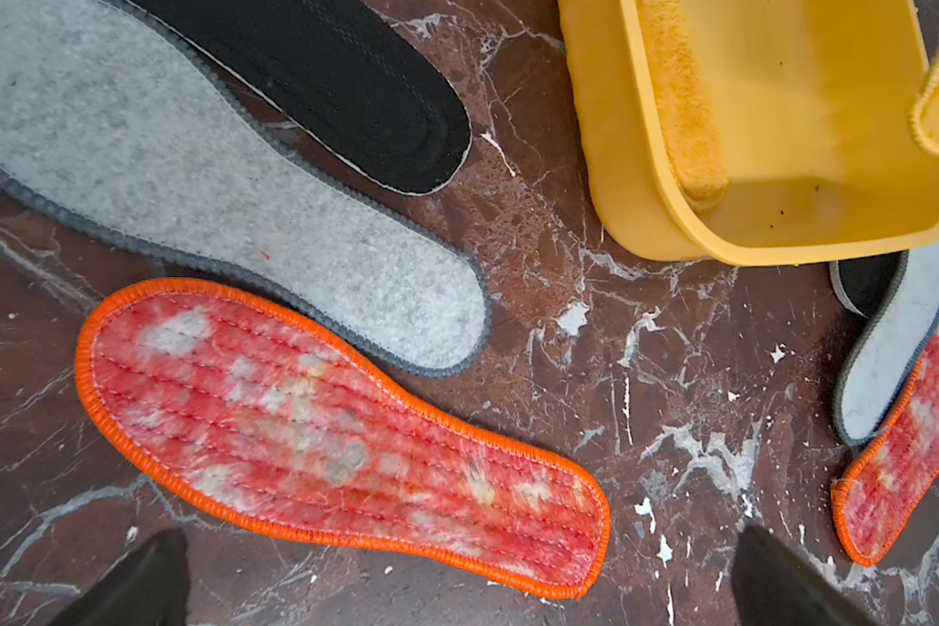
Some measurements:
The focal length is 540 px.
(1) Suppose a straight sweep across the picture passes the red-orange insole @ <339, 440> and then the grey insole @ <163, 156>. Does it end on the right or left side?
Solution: Left.
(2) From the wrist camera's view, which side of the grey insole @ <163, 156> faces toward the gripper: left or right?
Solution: Right.
